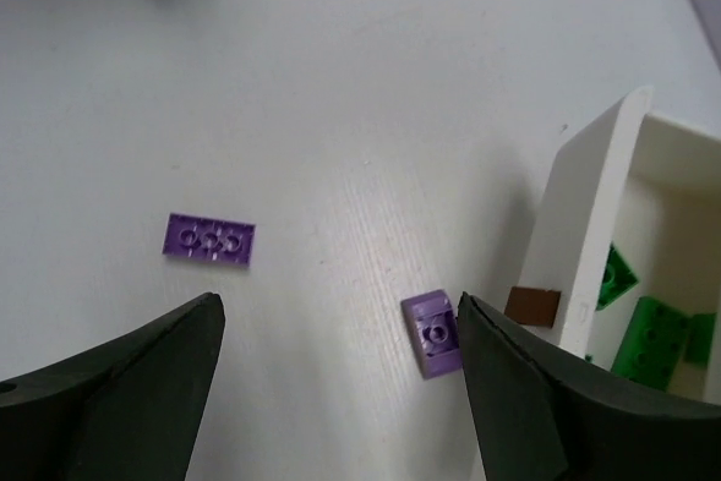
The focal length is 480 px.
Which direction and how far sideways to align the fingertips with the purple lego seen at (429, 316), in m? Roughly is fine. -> Maybe 0.06 meters to the right.
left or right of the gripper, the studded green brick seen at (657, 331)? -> Confirmed: right.
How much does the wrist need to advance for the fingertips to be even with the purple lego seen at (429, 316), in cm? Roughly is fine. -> 11 centimeters or so.
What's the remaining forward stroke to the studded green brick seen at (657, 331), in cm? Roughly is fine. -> I'd say 7 centimeters.
